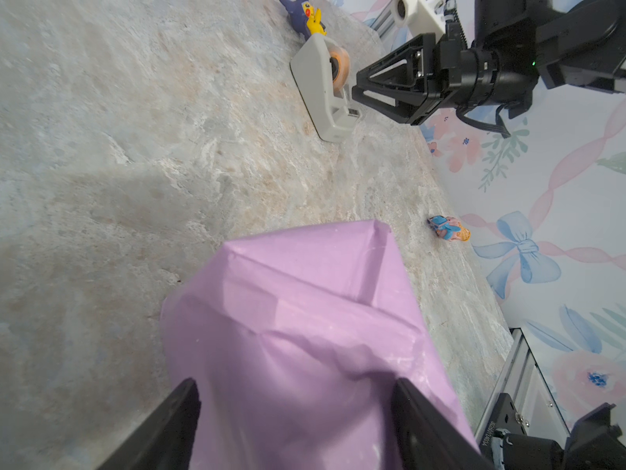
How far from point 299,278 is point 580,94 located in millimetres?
664

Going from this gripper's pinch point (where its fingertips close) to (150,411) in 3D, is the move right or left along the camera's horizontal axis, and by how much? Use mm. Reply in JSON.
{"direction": "left", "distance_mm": 90}

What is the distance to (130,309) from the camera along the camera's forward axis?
0.158m

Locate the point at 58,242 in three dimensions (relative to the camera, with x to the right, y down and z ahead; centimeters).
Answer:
(-15.1, 0.4, 14.7)

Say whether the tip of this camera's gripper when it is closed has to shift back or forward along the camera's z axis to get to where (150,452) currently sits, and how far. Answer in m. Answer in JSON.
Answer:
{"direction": "back", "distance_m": 0.032}

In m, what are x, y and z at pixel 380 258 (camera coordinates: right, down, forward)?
(0.028, 0.009, 0.111)

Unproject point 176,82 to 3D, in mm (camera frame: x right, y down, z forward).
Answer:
(-126, -131, 238)

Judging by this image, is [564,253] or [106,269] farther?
[564,253]

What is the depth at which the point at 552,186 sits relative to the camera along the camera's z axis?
53.6 centimetres

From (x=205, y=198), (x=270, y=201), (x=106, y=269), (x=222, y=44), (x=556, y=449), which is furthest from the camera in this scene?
(x=556, y=449)

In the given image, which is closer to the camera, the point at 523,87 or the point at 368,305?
the point at 368,305

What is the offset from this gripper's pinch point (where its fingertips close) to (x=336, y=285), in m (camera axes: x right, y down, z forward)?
(0.015, -0.035, 0.007)

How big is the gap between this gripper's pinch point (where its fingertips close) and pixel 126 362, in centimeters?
12.0

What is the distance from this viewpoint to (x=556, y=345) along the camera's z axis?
564 mm

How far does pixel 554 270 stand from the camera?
55.1 cm

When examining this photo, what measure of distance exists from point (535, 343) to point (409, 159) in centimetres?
45.8

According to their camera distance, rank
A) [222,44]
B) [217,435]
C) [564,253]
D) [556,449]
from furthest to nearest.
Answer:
[564,253] → [556,449] → [222,44] → [217,435]

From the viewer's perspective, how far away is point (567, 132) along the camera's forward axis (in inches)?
20.21

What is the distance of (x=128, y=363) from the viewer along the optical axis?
0.488ft

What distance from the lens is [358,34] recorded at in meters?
0.569

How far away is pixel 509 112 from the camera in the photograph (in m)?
0.354

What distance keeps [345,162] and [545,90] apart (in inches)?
17.32

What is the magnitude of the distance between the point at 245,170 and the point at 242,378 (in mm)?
205

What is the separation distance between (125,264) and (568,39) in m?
0.427

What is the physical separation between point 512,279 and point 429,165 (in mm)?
293

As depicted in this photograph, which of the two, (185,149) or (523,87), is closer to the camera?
(185,149)

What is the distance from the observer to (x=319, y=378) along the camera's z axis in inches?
3.29
